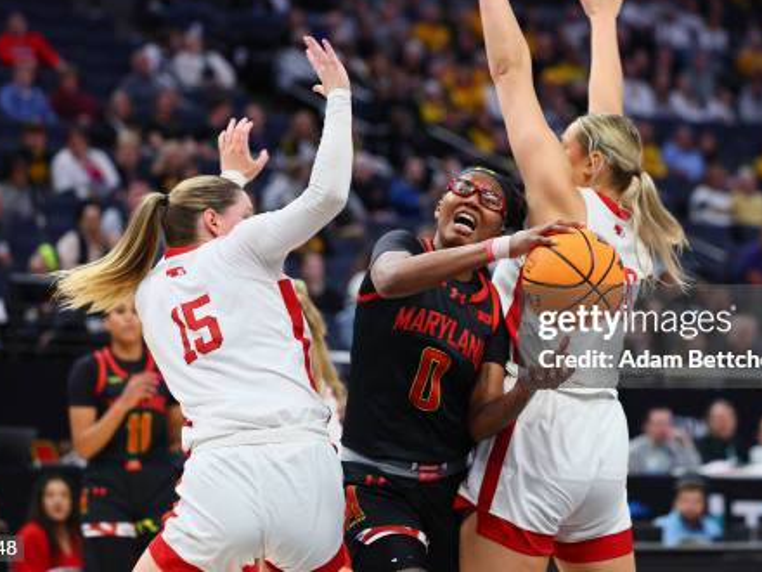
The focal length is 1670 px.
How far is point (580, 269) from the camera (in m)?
5.246
